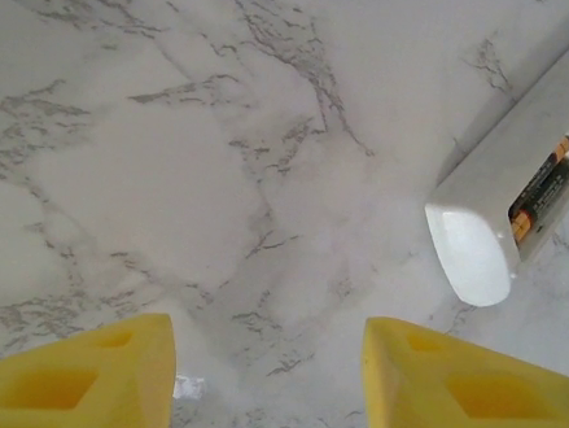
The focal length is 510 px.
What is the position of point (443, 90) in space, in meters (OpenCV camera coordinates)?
(0.056, -0.044, 0.178)

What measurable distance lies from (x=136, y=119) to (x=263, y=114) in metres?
0.036

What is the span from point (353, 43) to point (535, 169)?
8.3cm

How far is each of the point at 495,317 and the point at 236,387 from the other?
130mm

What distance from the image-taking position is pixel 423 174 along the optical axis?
180mm

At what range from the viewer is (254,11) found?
128mm

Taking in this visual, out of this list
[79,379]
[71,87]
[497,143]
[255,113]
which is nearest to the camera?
[79,379]

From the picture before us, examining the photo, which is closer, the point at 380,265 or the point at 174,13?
the point at 174,13

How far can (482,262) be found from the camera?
0.588 feet

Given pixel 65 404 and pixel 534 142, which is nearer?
pixel 65 404

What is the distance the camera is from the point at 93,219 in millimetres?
115

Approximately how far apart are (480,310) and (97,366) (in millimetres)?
181

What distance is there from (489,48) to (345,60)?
0.073 meters

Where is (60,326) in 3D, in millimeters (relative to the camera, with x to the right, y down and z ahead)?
(-51, 25, 115)

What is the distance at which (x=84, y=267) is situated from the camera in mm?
115

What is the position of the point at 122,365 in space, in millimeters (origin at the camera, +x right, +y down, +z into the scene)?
(-23, 21, 72)

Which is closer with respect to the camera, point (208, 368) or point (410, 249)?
point (208, 368)

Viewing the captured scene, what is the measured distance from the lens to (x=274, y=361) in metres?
0.154

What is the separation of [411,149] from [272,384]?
0.291 feet

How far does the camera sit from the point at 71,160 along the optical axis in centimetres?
10.9

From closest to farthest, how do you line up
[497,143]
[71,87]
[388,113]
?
[71,87] < [388,113] < [497,143]

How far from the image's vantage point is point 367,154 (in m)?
0.162

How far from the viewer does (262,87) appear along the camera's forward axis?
0.134 m
